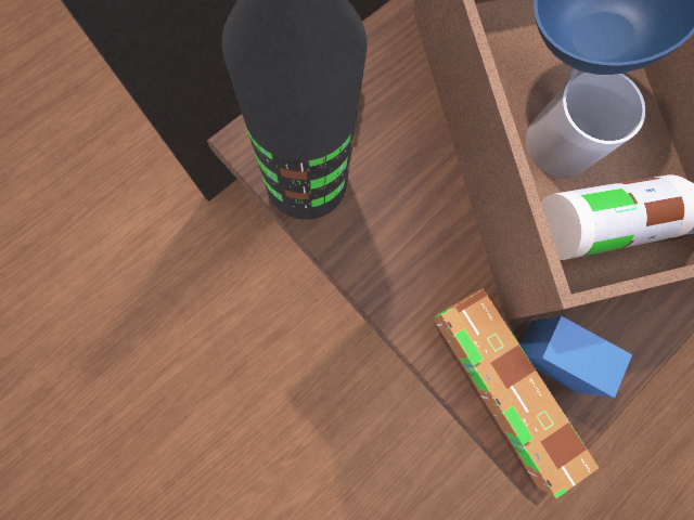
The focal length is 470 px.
* **line length the mug at (593, 114) to pixel (553, 78) (cm):** 7
* **lens-to-mug at (593, 114) distance (cm):** 52
* **pixel (548, 193) camera distance (cm):** 52
* **the block at (575, 356) depth (cm):** 43
* **which nearer the box at (515, 394) vs pixel (431, 401):** box at (515, 394)
* **depth to pixel (333, 46) (cm):** 26
